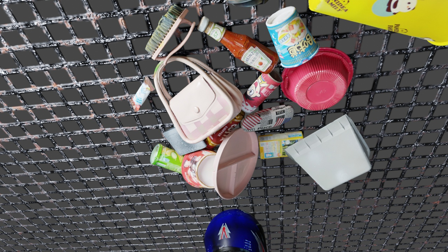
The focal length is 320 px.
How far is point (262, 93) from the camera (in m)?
0.84
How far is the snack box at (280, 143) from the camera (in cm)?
103.9
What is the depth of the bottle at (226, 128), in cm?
96.6
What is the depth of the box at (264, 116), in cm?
92.9
